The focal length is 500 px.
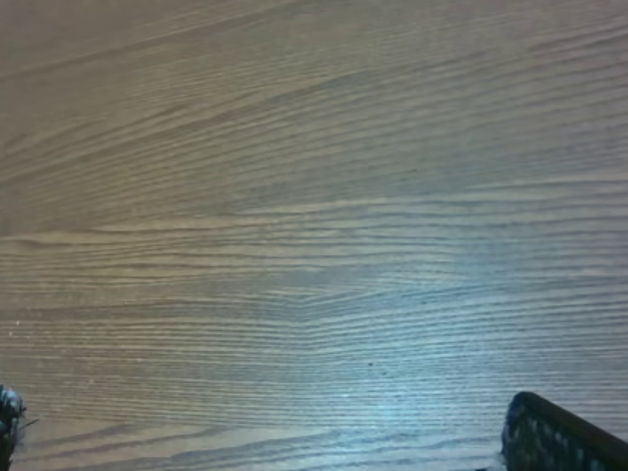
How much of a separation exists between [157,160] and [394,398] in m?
0.285

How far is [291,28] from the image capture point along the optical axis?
0.463 metres

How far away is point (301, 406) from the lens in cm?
32.7

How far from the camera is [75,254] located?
1.369ft

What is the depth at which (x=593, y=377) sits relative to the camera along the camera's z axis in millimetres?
299

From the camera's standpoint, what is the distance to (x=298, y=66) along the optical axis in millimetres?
443

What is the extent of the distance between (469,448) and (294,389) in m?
0.112

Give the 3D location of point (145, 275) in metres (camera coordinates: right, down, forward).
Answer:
(-0.139, 0.033, 0.393)

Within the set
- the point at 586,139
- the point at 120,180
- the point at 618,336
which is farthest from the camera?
the point at 120,180

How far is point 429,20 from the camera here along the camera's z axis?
429 mm

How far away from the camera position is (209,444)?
0.330 meters

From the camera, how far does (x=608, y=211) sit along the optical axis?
13.17 inches

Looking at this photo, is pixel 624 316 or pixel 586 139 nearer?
pixel 624 316

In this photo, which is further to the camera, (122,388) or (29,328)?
(29,328)

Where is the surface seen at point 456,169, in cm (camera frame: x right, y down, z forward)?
(10.3, -4.8, 36.9)

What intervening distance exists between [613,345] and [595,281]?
0.129 ft

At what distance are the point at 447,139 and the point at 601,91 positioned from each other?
4.27 inches

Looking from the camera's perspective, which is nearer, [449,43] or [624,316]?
[624,316]

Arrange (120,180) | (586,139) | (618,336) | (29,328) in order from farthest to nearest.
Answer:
1. (120,180)
2. (29,328)
3. (586,139)
4. (618,336)

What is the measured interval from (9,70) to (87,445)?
1.456 ft

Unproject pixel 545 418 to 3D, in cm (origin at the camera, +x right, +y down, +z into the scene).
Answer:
(3.9, 3.1, 8.7)

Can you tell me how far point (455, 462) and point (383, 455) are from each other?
41 mm

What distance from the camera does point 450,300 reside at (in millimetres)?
334
